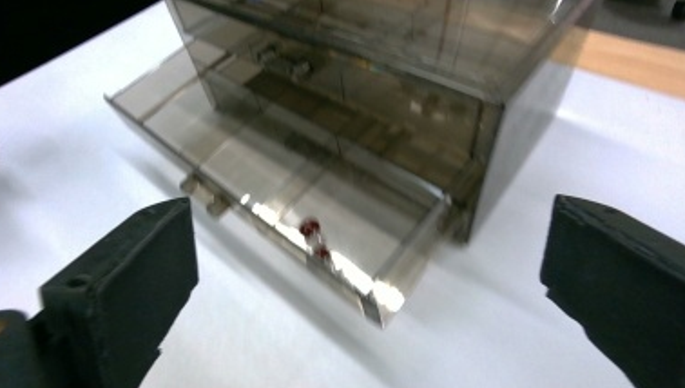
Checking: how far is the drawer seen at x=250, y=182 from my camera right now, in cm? Somewhere near 28.0 cm.
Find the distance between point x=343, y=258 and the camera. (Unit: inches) 9.2 in from the camera.
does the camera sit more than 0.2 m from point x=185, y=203 No
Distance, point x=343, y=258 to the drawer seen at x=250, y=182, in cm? approx 9.2 cm
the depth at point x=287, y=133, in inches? Depth: 12.1 in.
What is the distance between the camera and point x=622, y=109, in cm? I'd estimate 28.5 cm.
